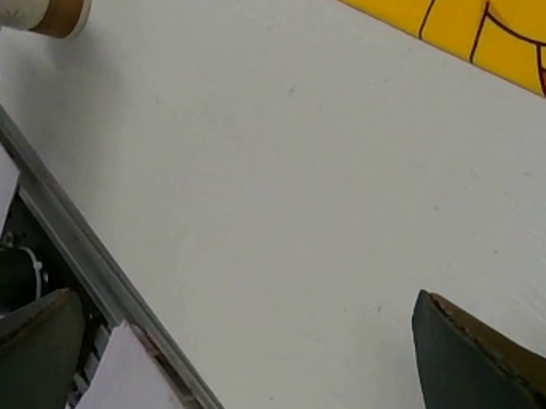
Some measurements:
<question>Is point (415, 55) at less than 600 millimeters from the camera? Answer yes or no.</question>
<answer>Yes</answer>
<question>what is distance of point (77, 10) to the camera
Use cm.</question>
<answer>About 57.0 centimeters</answer>
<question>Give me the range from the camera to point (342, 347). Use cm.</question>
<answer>About 35.2 centimeters</answer>
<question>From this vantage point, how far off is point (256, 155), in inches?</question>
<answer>About 16.2 inches</answer>
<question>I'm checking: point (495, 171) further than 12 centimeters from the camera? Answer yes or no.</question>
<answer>Yes</answer>
